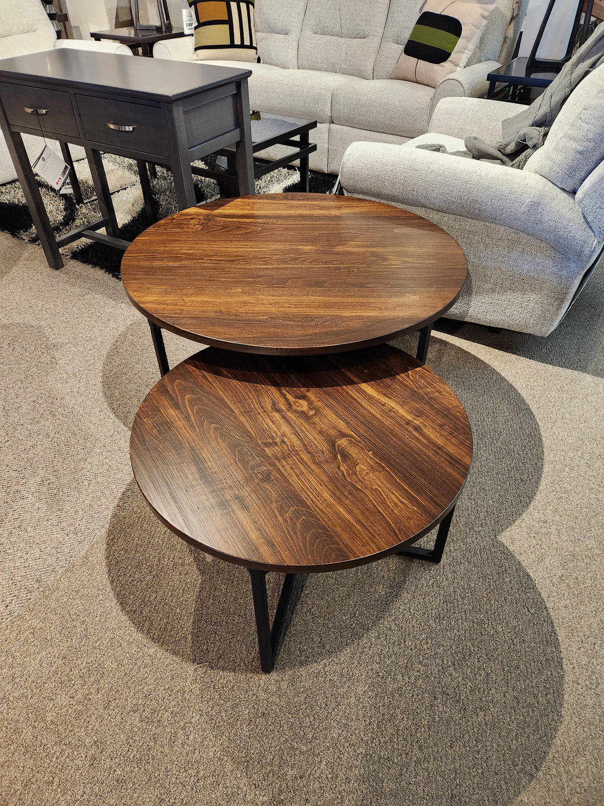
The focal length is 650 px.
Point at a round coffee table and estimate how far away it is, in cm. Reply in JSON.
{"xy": [302, 461], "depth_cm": 133.7}
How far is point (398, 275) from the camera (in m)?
1.695
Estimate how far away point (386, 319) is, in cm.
153.3
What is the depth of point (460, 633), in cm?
157.7
